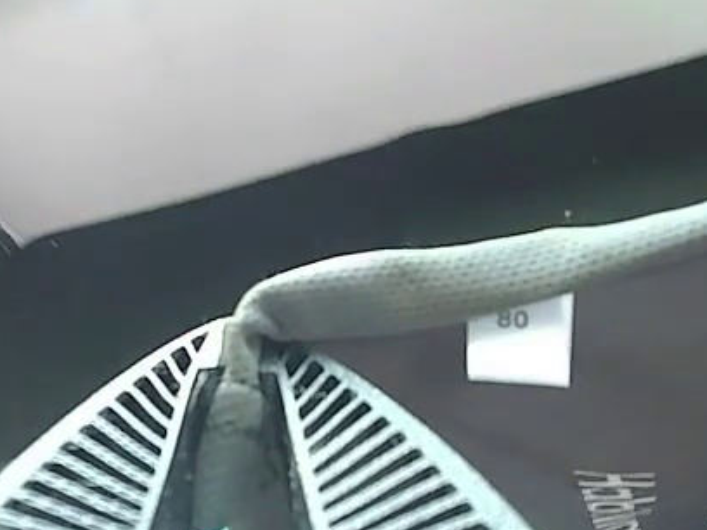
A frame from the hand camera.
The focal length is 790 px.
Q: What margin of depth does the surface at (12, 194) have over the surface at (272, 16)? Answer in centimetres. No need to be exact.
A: Approx. 12 centimeters.
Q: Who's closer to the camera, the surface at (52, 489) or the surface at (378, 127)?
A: The surface at (52, 489).
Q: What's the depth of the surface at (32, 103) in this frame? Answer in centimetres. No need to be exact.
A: Approx. 62 centimeters.
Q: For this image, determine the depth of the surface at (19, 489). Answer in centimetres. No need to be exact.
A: Approx. 9 centimeters.
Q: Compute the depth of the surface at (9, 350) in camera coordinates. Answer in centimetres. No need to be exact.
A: Approx. 70 centimeters.
